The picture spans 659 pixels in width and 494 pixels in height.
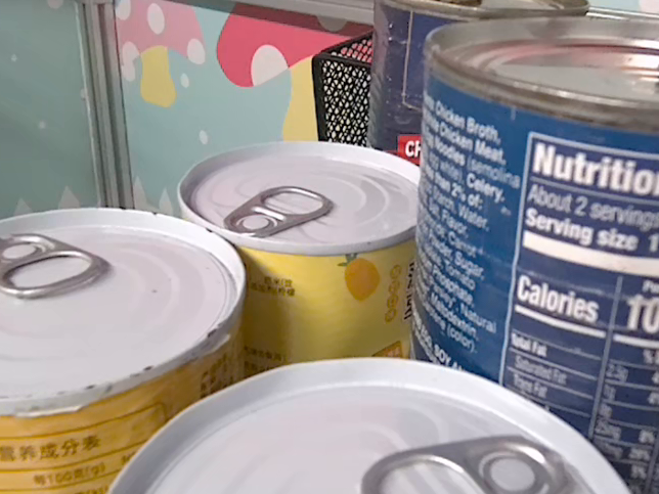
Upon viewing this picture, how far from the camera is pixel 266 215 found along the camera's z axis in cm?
18.8

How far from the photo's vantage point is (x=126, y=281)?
0.154 metres

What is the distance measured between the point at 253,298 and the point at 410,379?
6.5 centimetres

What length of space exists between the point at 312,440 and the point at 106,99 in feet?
2.878

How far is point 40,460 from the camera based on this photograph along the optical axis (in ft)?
0.399

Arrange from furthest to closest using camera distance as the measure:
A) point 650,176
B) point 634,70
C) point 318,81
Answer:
point 318,81 > point 634,70 > point 650,176

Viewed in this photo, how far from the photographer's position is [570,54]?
0.420 feet

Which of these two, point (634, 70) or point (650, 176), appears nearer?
point (650, 176)

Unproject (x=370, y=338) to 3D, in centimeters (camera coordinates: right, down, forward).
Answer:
(1.2, 2.3, 18.3)

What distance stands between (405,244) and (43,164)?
82.1 centimetres

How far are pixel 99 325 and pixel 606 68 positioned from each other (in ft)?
0.350

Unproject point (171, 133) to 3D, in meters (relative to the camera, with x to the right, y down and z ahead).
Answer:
(-0.192, -0.132, 0.870)

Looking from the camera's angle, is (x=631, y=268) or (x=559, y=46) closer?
(x=631, y=268)

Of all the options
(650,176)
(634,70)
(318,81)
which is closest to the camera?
(650,176)

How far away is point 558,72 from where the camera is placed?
0.365 ft

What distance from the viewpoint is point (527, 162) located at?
10.2cm

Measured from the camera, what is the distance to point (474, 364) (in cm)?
12.3

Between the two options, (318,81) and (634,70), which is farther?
(318,81)

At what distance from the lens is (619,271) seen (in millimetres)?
99

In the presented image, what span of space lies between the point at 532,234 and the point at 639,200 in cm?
1.7

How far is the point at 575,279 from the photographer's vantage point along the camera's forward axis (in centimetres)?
10.3

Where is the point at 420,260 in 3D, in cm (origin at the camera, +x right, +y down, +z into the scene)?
(1.9, 0.2, 13.9)

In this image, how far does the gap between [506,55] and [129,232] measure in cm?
10.1
